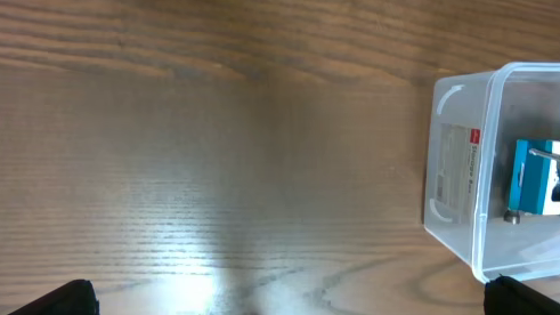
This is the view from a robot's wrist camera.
What advance is still needed to bring the fingertips level with the container @ (454, 176)?
Roughly 23.1 cm.
In this image, how far are the gripper's fingertips from the box @ (556, 182)?
Roughly 38.1 cm.
On which side, left or right, of the fingers is the container @ (454, 176)?
Right.
